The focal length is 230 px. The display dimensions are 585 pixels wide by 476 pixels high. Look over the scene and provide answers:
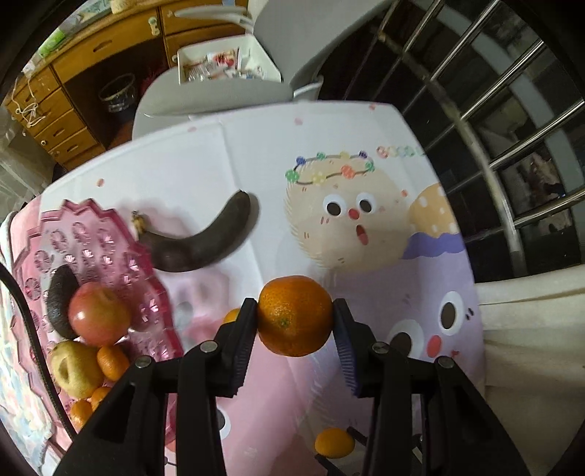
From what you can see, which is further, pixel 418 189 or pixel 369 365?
pixel 418 189

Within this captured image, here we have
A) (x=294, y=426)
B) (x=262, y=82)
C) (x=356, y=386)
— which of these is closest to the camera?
(x=356, y=386)

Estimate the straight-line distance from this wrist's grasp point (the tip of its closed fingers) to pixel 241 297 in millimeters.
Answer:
109

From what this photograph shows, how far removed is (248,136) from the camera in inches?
10.55

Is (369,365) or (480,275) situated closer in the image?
(369,365)

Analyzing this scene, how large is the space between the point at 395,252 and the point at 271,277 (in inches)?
6.33

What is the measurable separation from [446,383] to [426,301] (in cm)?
24.9

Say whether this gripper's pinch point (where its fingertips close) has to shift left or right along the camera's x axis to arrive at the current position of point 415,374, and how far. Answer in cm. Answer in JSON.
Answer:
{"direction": "right", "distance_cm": 4.8}

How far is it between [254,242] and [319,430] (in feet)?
0.79

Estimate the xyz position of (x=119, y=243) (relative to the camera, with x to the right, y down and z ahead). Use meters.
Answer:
(-0.157, -0.004, 0.162)

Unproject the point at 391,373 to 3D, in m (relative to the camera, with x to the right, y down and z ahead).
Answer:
(0.035, 0.043, 0.064)

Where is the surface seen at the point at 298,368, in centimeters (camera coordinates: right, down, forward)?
(0.8, 12.9, 21.9)

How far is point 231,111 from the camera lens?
10.80 inches

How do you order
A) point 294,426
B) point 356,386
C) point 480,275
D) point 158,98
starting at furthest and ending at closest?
point 480,275 > point 158,98 > point 294,426 > point 356,386

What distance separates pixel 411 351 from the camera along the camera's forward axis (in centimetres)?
24.5

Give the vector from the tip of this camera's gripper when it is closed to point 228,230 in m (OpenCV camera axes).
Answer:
(-0.062, -0.052, 0.085)

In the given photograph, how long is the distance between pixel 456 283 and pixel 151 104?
1.739 ft

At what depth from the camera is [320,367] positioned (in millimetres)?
223

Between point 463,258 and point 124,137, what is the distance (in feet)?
4.98

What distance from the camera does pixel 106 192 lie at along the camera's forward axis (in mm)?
217

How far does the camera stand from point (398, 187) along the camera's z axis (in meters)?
0.29

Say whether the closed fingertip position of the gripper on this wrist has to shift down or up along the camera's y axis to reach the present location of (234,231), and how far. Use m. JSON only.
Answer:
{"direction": "up", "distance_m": 0.052}

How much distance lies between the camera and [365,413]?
0.22 meters

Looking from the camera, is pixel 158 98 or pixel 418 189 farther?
pixel 418 189

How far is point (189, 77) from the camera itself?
1.433 feet

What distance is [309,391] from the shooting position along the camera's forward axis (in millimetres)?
215

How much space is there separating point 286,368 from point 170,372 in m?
0.17
